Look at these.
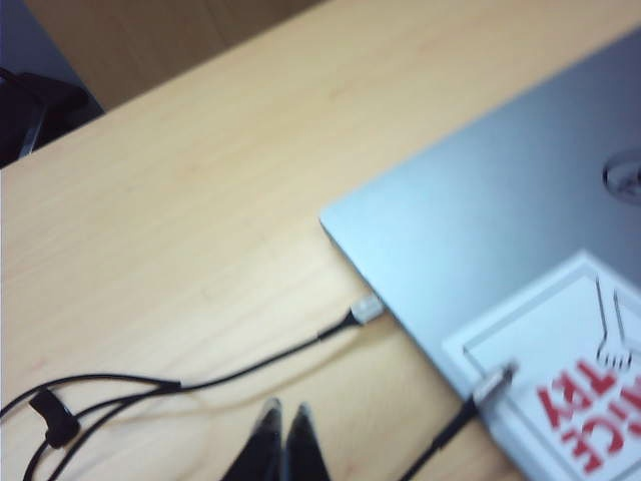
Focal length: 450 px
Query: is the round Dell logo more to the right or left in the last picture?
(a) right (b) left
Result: (a)
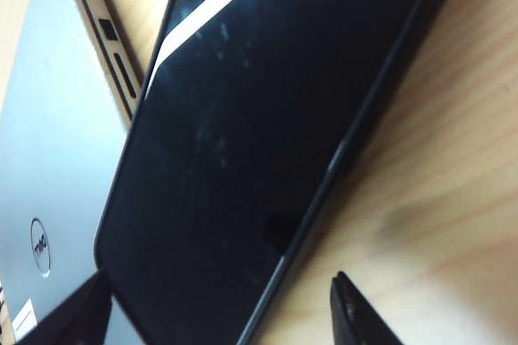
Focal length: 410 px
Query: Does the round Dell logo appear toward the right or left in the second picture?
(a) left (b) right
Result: (a)
